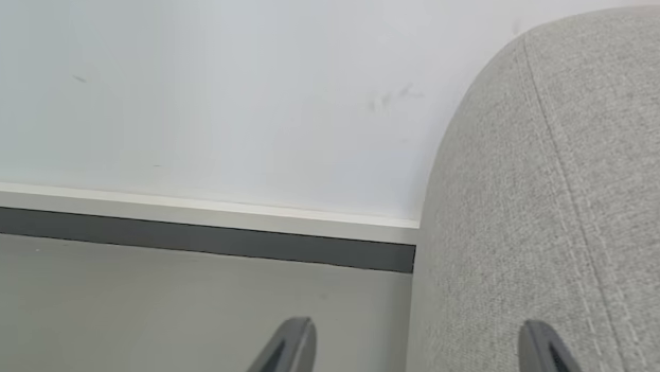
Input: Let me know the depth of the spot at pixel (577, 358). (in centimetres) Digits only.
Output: 11.1
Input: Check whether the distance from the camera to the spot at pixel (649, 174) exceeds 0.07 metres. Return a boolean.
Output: True
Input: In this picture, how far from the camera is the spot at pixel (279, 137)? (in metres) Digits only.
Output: 0.527
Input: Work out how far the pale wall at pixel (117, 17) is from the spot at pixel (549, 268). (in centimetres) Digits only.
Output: 44.9
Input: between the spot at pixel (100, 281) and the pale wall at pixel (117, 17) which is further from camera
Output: spot at pixel (100, 281)
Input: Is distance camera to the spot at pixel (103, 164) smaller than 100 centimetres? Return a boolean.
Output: True
